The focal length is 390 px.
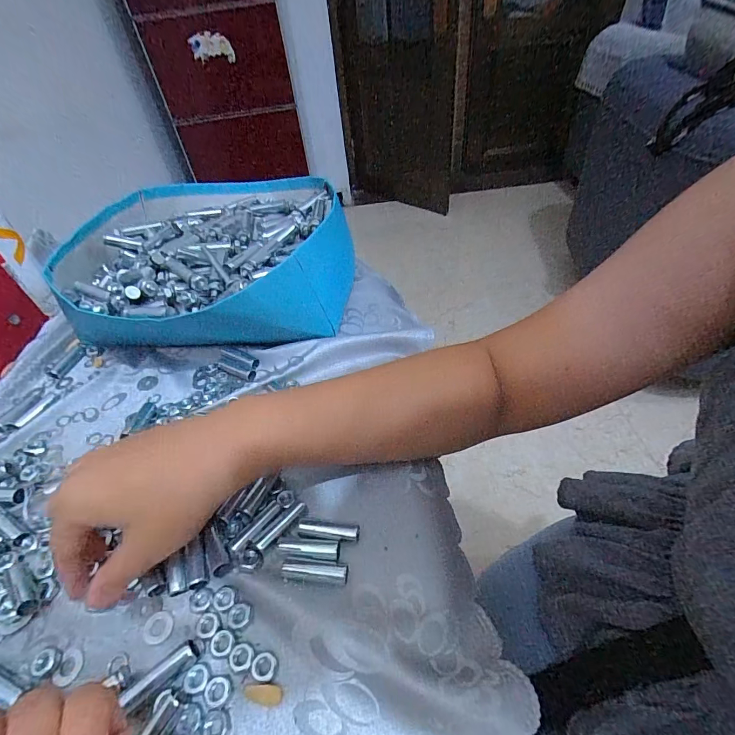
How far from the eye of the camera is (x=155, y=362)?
0.39m

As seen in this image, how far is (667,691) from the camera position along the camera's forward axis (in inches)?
11.09

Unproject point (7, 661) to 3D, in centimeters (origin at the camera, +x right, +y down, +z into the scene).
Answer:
(-20.3, 16.6, 22.0)

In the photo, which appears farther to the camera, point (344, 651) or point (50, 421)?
point (50, 421)

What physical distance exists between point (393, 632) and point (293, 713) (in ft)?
0.20

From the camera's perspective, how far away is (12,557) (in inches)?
10.16

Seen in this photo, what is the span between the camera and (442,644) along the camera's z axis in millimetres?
208

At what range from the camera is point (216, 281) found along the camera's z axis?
34.0 cm

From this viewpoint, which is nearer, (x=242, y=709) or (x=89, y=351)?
(x=242, y=709)

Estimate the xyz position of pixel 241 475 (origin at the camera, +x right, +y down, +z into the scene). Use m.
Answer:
(-0.069, 0.059, 0.214)

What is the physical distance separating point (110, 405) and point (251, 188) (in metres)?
0.33

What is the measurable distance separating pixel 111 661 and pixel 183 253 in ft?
1.00

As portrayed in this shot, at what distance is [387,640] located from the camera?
0.673ft

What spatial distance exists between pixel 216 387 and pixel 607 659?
402mm

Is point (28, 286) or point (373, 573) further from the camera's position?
point (28, 286)

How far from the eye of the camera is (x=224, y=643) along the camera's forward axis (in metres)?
0.21

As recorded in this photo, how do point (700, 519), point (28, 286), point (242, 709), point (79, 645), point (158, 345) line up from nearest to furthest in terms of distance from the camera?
point (242, 709) → point (79, 645) → point (700, 519) → point (158, 345) → point (28, 286)

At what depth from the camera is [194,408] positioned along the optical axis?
336 millimetres

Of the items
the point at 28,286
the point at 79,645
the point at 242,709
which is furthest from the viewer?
the point at 28,286

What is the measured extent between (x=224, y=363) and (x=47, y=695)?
25.9cm

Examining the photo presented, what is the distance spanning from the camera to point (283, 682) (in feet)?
0.66

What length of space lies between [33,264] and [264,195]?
0.29 metres

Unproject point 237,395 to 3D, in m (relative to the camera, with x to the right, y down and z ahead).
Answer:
(-0.114, 0.025, 0.342)
